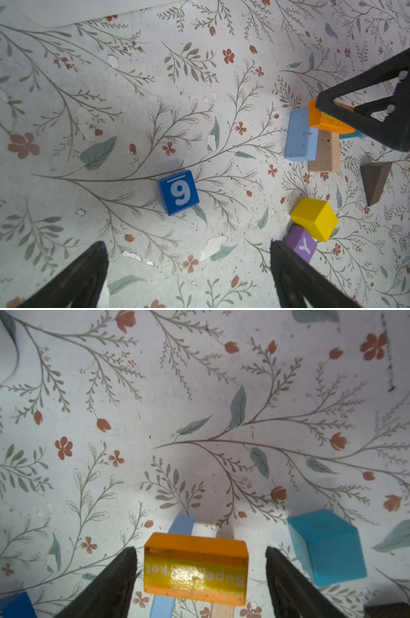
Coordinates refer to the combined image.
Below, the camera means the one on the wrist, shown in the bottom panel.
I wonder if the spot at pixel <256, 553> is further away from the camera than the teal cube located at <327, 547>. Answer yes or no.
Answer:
Yes.
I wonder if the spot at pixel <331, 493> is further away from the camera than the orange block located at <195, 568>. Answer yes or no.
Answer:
Yes.
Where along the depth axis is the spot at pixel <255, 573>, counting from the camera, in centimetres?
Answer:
13.9 centimetres.
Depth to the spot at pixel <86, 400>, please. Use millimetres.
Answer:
132 millimetres.
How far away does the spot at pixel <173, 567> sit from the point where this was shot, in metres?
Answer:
0.095 metres.
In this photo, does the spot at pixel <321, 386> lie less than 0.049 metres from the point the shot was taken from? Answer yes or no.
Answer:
No.
